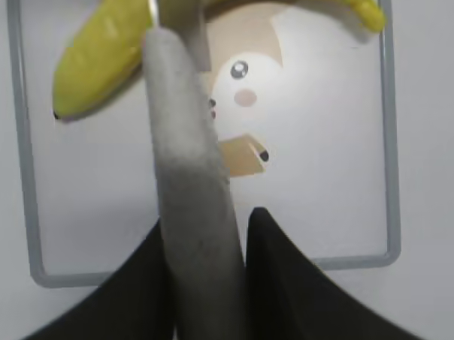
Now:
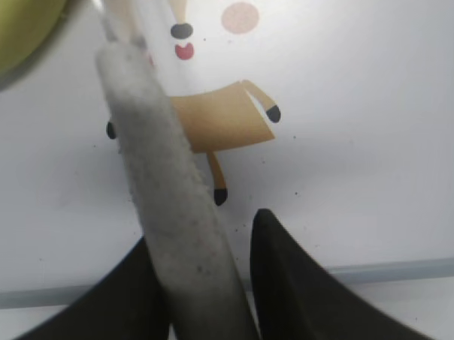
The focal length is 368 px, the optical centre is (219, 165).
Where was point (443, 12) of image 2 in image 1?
[364, 100]
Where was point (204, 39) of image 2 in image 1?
[222, 109]
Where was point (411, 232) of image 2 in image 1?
[352, 236]
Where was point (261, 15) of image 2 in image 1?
[257, 96]
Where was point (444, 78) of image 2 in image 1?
[366, 138]
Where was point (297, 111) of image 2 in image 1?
[278, 154]
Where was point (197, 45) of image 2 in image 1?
[217, 112]
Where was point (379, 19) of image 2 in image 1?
[327, 102]
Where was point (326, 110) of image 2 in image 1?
[297, 155]
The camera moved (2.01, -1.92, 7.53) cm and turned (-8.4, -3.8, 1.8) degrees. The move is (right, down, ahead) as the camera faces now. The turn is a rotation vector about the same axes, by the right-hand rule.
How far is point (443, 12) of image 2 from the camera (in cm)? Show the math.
In image 1: (364, 100)
Lens distortion: small
Without the rotation = (364, 100) rotated by (8.4, 3.8, -1.8) degrees = (396, 34)
Shift in x = 396 - 443 = -47 px
Pixels from centre = 396 - 219 = 177 px
Depth = (focal length · move right - pixels from centre · move ahead) / shift = (368 · 2.01 - 177 · 7.53) / (-47) = (739.68 - 1332.81) / (-47) = -593.13 / (-47) = 12.6 cm
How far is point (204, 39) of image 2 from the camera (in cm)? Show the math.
In image 1: (222, 109)
Lens distortion: small
Without the rotation = (222, 109) rotated by (8.4, 3.8, -1.8) degrees = (244, 51)
Shift in x = 244 - 204 = 40 px
Pixels from centre = 244 - 219 = 25 px
Depth = (focal length · move right - pixels from centre · move ahead) / shift = (368 · 2.01 - 25 · 7.53) / 40 = (739.68 - 188.25) / 40 = 551.43 / 40 = 13.8 cm
